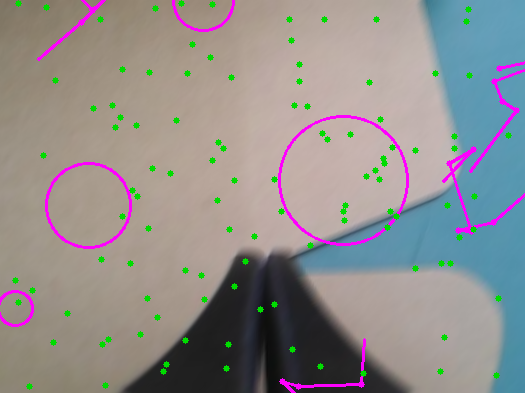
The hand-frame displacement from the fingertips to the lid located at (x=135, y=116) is 6.0 cm to the left, 0.4 cm up and 13.1 cm forward.
